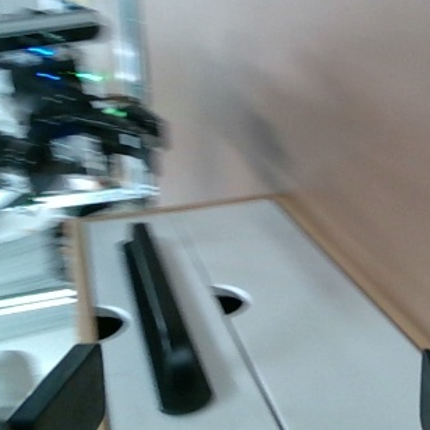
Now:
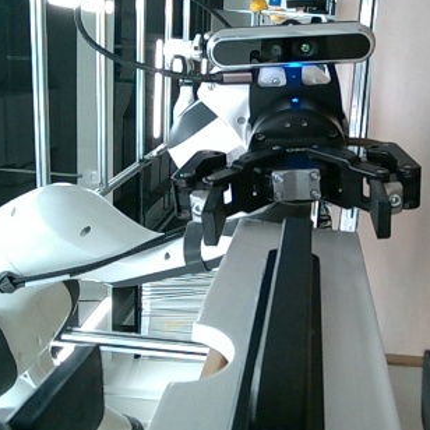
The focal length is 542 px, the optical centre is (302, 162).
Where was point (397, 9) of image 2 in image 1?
out of view
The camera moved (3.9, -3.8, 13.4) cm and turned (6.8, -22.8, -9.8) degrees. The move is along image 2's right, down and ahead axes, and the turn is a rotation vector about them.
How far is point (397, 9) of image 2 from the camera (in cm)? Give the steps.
In image 1: out of view, so can't triangulate
Depth by eye ≈ 103.9 cm
